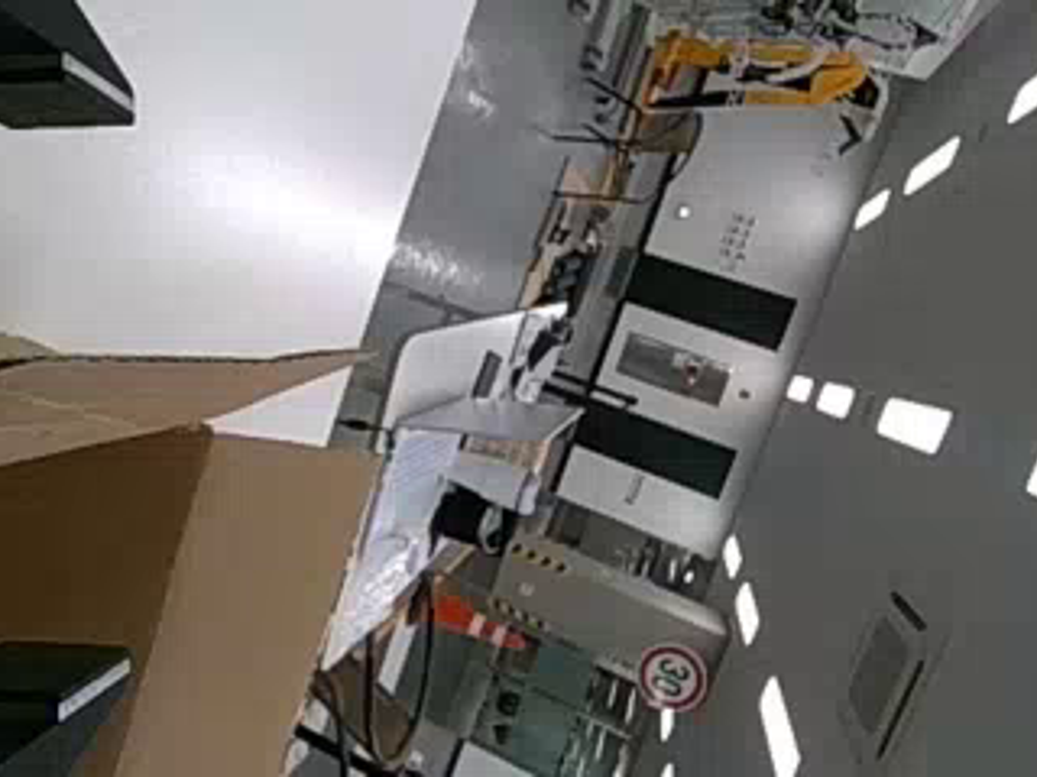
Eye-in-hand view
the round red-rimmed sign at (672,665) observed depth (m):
4.678
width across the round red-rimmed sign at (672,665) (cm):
44.4
